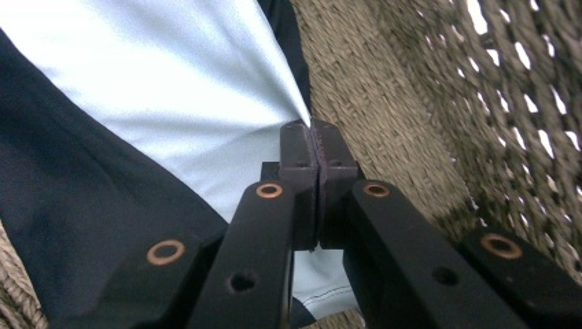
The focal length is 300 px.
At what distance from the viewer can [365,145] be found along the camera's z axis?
159 millimetres

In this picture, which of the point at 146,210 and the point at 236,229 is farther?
the point at 146,210

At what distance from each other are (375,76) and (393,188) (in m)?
0.093

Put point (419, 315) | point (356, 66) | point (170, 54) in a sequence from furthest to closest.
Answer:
point (356, 66), point (170, 54), point (419, 315)

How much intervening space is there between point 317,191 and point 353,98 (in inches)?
3.27

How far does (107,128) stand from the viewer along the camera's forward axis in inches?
5.53

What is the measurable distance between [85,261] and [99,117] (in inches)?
3.05

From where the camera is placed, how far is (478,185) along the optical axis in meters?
0.149

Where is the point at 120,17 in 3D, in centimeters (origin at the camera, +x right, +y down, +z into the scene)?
(-7.3, -6.3, 12.6)

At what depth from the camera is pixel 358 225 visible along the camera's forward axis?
73mm

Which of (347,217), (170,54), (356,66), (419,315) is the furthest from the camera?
(356,66)

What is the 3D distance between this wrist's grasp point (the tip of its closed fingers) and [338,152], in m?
0.020

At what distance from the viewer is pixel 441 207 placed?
0.162 meters

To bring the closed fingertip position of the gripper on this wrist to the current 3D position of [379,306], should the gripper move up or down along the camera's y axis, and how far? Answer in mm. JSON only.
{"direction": "down", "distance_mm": 35}

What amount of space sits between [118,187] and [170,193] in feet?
0.088

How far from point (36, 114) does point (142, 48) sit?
0.198 feet

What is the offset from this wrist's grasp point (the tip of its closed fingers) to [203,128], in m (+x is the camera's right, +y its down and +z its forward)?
(-0.044, -0.012, 0.028)

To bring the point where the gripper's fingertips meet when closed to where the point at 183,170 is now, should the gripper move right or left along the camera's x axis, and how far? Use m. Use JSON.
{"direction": "left", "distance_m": 0.057}

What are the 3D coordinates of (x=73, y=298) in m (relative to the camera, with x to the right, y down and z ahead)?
(-0.119, 0.073, 0.161)

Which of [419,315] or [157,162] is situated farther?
[157,162]

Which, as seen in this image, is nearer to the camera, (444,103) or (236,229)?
(236,229)

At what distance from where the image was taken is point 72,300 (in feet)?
0.530

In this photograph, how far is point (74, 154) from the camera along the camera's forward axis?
0.474 feet

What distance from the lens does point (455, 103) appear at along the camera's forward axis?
13.6 centimetres

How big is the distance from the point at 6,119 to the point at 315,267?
0.165 m

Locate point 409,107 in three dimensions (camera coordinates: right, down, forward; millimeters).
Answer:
(62, -30, 156)

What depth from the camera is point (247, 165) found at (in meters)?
0.141
